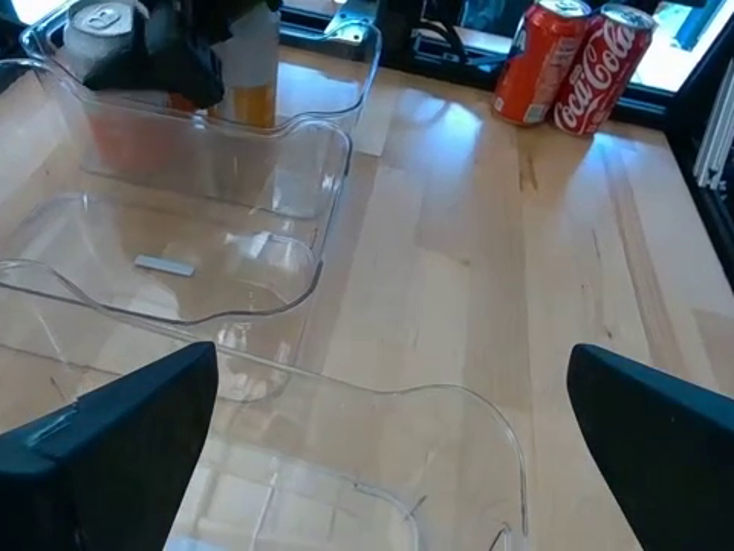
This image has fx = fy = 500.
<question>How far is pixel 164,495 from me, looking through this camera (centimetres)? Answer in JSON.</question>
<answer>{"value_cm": 8.1}</answer>
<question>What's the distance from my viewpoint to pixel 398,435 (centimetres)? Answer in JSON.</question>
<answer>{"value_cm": 30.5}</answer>
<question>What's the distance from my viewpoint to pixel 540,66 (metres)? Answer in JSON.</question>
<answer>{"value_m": 0.542}</answer>
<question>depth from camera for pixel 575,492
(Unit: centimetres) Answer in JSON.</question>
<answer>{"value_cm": 30.3}</answer>
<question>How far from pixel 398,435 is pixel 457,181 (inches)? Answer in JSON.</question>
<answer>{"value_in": 11.0}</answer>
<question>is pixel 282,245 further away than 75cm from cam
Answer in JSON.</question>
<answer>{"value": false}</answer>
